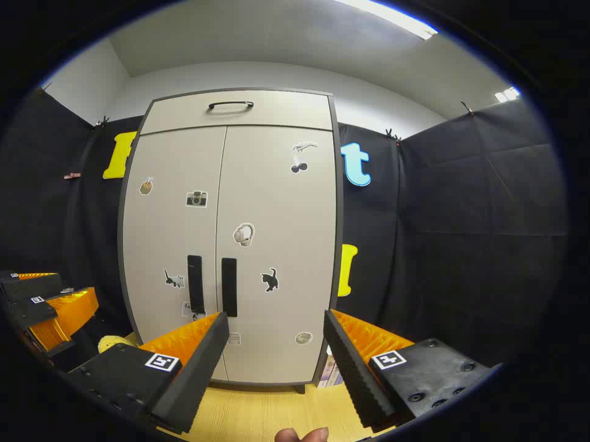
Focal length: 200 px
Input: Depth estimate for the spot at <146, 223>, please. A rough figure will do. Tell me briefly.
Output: Around 36 centimetres.
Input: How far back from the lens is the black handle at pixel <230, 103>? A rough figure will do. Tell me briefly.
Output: Roughly 41 centimetres.
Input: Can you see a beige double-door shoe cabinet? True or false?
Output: true
